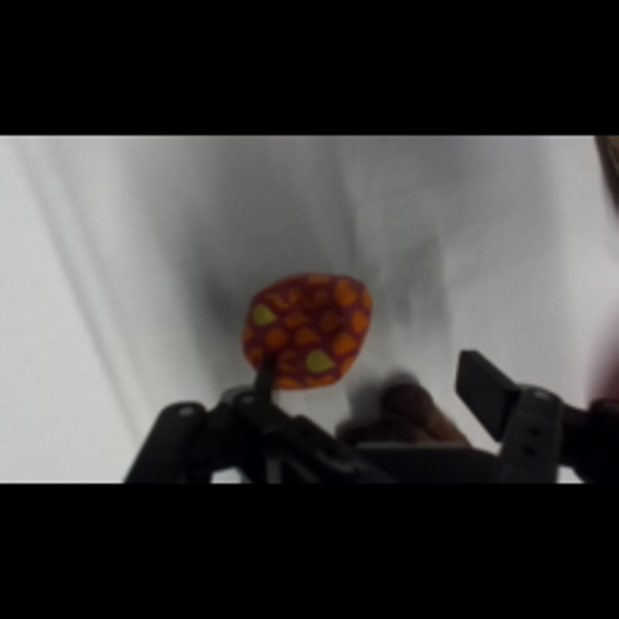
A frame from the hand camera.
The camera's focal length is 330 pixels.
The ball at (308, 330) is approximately 59 mm in width.
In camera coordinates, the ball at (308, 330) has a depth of 159 mm.
